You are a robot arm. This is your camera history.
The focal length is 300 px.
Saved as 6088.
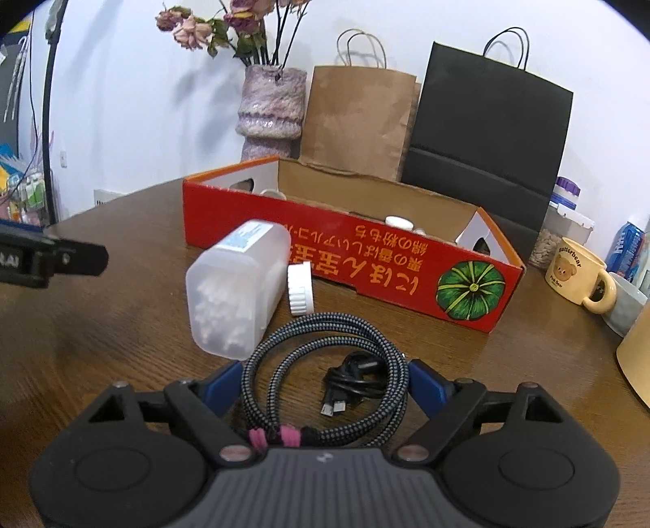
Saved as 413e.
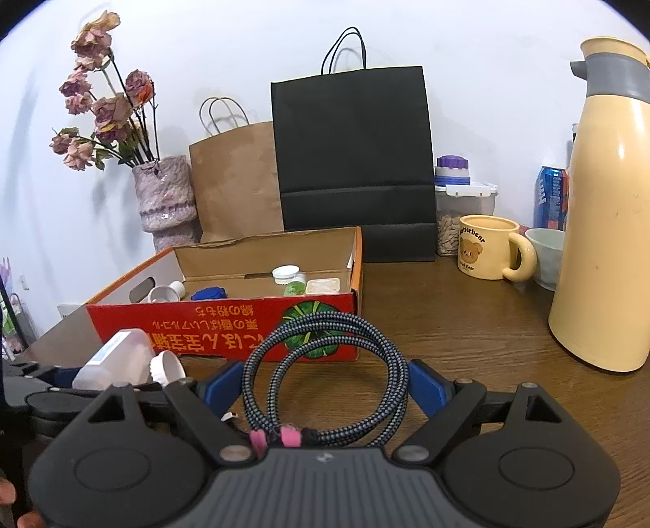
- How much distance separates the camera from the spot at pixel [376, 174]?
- That's 17.5 inches.
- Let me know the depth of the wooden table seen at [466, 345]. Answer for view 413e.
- Close to 10.7 inches.
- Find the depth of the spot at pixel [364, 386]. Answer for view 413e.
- The depth is 9.5 inches.
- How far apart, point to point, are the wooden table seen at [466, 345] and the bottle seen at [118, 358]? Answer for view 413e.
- About 12.5 inches, straight-line.
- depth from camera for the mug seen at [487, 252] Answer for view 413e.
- Estimated at 14.9 inches.
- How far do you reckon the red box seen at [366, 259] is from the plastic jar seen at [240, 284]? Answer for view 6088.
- They're about 4.9 inches apart.
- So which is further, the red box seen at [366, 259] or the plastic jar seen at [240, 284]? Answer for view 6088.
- The red box is deeper.
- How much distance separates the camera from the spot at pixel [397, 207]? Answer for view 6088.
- Approximately 17.2 inches.
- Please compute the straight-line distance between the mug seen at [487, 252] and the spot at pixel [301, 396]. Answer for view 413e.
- I'd say 12.5 inches.
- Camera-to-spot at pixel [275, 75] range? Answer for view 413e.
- About 19.2 inches.
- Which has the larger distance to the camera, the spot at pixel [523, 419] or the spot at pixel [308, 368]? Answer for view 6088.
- The spot at pixel [308, 368] is the farther one.
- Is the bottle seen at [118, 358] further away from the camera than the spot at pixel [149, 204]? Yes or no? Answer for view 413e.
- No
